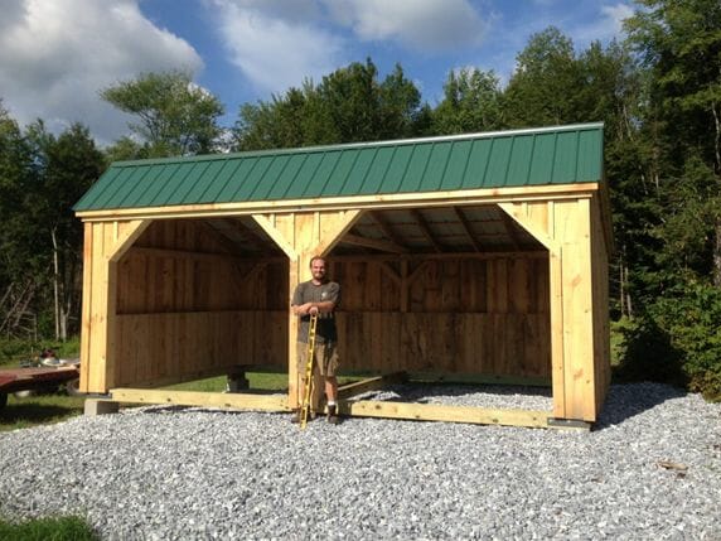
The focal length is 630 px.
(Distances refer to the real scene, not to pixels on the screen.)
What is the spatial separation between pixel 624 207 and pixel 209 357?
60.3 feet

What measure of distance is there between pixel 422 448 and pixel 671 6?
23.7m

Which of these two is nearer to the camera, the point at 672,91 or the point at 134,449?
the point at 134,449

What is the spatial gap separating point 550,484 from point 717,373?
5.94 metres

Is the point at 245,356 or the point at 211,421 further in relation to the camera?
the point at 245,356

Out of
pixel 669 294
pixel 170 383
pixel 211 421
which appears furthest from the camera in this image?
pixel 669 294

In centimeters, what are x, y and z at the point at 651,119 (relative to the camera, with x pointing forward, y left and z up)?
(2590, -1193, 621)

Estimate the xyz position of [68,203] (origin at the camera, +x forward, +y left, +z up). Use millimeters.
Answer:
(23730, 11042, 2529)

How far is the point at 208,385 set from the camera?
511 inches

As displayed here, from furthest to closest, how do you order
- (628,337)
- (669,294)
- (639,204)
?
(639,204) → (669,294) → (628,337)

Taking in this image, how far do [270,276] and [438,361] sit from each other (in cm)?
368

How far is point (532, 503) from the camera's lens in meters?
4.47

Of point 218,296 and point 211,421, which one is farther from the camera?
point 218,296

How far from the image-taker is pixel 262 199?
7.71m

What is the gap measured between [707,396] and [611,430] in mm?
3517

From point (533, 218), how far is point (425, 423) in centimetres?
263

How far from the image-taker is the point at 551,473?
16.9 feet

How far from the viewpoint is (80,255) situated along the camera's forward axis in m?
24.5

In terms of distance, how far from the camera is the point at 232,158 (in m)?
8.75

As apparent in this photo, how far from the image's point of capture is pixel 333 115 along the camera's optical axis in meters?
31.4

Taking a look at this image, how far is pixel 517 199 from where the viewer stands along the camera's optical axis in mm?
6717

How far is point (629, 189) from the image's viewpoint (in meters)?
24.5

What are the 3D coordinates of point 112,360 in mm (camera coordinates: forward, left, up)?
(8425, 3326, -1201)
